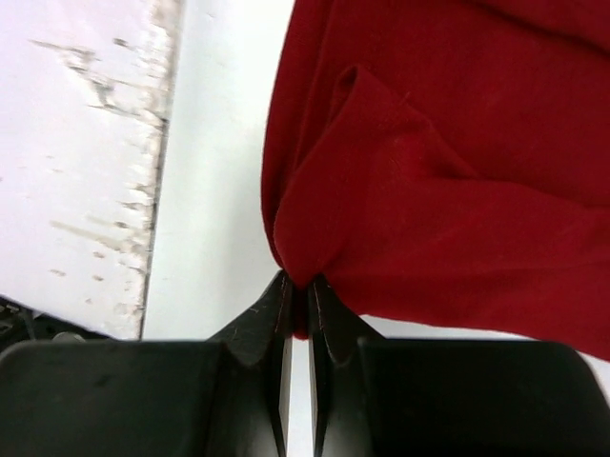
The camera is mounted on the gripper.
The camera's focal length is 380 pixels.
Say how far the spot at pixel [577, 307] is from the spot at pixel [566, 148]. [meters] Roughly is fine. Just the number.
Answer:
0.07
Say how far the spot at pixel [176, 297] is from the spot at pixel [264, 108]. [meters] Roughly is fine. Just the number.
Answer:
0.14
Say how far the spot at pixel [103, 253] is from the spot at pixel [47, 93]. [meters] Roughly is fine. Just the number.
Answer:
0.11
